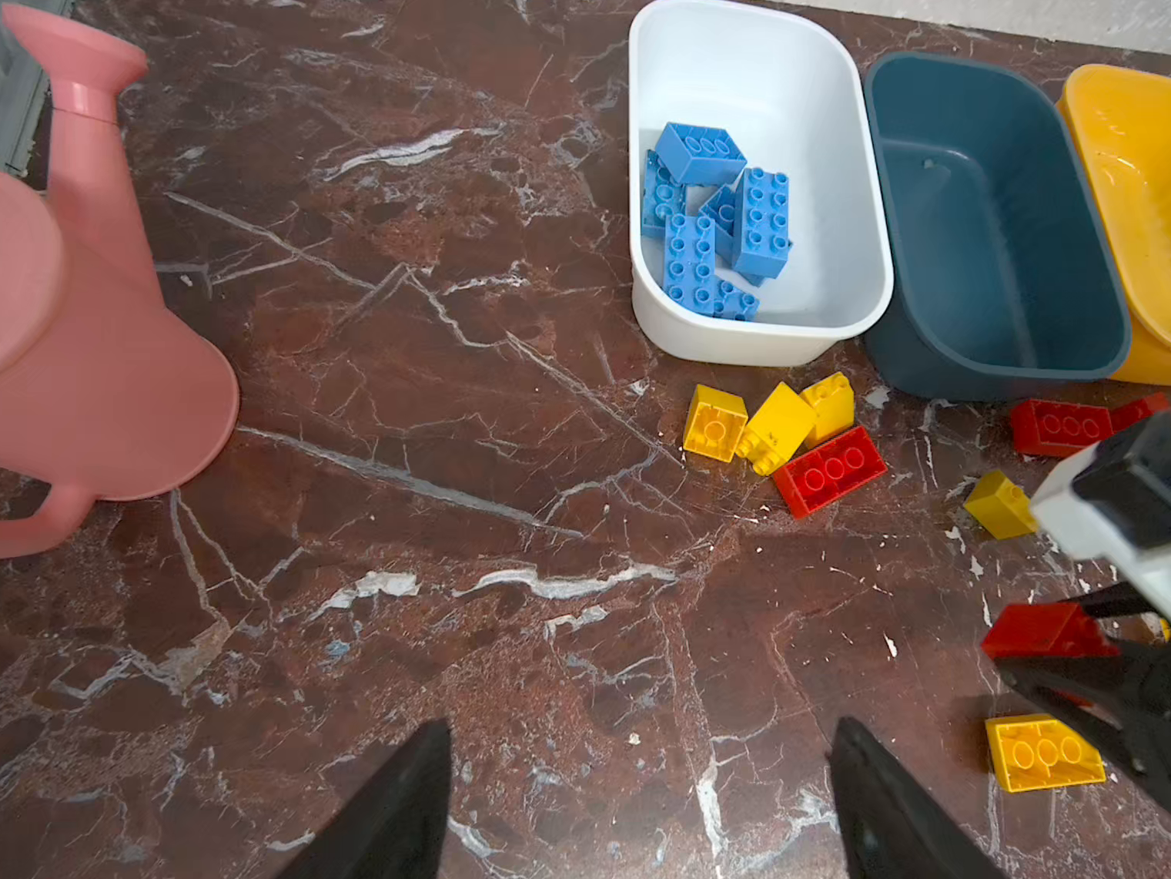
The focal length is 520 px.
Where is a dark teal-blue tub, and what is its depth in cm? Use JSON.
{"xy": [1005, 318], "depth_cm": 40.3}
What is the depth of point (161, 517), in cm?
27.3
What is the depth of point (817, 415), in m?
0.321
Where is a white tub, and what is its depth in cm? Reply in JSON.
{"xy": [737, 68], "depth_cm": 39.5}
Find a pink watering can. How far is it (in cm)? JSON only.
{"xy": [60, 379], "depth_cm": 19.6}
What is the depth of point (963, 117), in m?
0.418
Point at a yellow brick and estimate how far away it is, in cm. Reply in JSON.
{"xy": [717, 411], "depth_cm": 31.7}
